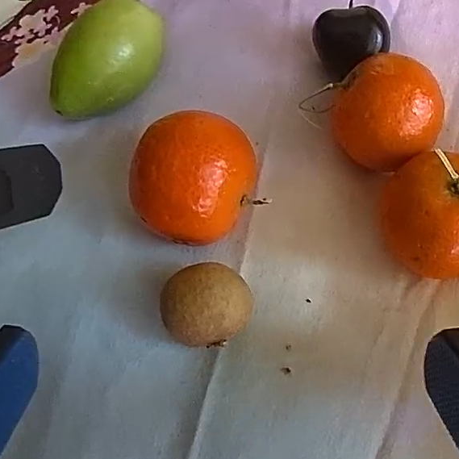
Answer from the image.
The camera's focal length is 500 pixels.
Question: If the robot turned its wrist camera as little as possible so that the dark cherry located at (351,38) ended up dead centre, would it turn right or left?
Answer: right

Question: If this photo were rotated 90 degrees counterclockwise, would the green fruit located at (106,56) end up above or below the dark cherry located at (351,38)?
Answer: below

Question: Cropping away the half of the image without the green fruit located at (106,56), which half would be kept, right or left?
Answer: left

